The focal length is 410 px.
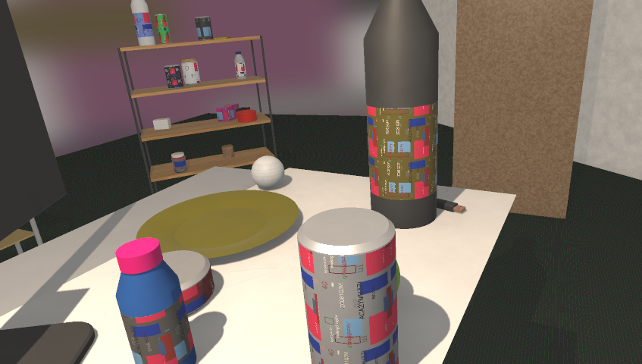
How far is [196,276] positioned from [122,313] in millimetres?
101

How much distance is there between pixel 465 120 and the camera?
90.62 inches

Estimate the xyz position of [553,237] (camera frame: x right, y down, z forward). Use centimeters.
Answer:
(115.8, 27.7, 206.2)

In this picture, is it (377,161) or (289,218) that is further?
(289,218)

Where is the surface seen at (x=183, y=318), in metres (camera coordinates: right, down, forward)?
(-0.106, 0.105, 0.319)

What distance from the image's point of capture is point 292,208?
0.587 m

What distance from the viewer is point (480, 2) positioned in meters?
2.077

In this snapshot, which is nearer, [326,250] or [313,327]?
[326,250]

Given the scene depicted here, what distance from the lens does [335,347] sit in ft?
0.905

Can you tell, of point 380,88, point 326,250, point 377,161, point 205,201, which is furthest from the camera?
point 205,201

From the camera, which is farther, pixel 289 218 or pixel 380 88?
pixel 289 218

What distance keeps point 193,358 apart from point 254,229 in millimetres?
236

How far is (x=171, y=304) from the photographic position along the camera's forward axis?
1.005 feet

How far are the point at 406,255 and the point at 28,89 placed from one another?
0.449 m

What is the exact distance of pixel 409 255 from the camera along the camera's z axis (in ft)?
1.534

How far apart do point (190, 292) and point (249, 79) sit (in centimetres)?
191.8

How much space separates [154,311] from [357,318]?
0.147 meters

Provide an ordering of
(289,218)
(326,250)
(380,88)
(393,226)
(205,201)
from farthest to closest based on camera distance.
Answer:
(205,201) → (289,218) → (380,88) → (393,226) → (326,250)

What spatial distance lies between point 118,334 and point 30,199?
0.174 meters

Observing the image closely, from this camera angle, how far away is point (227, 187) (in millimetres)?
737

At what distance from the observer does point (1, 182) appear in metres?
0.391

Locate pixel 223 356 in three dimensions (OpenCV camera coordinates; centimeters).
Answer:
(-8.1, 14.4, 34.3)

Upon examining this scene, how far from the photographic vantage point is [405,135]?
1.602ft
